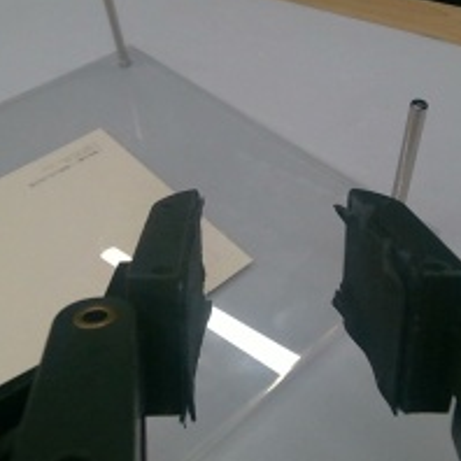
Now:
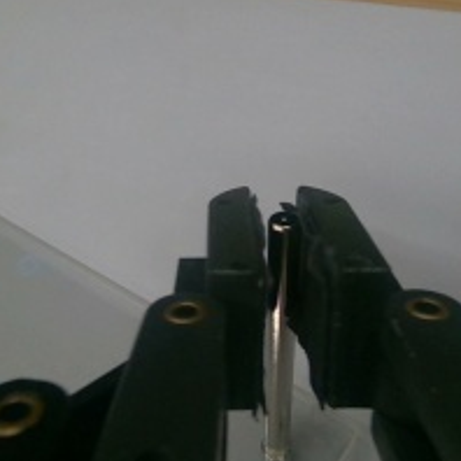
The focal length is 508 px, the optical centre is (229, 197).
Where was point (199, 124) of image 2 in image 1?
[222, 48]
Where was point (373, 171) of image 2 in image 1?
[317, 76]
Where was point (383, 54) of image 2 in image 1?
[331, 34]
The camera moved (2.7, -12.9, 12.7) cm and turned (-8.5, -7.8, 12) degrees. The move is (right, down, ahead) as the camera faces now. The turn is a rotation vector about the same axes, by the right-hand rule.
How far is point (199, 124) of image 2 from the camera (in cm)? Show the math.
Same point in image 1: (222, 48)
Lens distortion: small
Corrected for the turn = (222, 48) rotated by (8.5, 7.8, -12) degrees = (252, -41)
Parallax in y = -41 - 124 = -165 px
Pixels from centre = -41 - 197 = -238 px
Depth = (focal length × move down - pixels from centre × move ahead) / parallax = (508 × (-12.9) - (-238) × 12.7) / (-165) = (-6553.2 - (-3022.6)) / (-165) = -3530.6 / (-165) = 21.4 cm
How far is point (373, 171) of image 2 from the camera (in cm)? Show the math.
Same point in image 1: (317, 76)
Lens distortion: small
Corrected for the turn = (317, 76) rotated by (8.5, 7.8, -12) degrees = (358, -37)
Parallax in y = -37 - 171 = -208 px
Pixels from centre = -37 - 197 = -234 px
Depth = (focal length × move down - pixels from centre × move ahead) / parallax = (508 × (-12.9) - (-234) × 12.7) / (-208) = (-6553.2 - (-2971.8)) / (-208) = -3581.4 / (-208) = 17.2 cm
